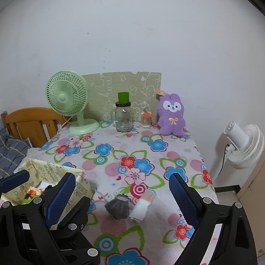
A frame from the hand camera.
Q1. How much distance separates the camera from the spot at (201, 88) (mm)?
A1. That's 599 millimeters.

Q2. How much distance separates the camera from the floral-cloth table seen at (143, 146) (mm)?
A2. That's 501 millimeters.

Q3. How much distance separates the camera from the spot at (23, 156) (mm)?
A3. That's 681 millimeters.

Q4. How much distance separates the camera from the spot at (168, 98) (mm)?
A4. That's 609 millimeters.

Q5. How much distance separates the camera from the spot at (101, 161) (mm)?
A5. That's 421 millimeters.

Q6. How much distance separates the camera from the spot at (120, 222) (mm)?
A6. That's 228 millimeters.

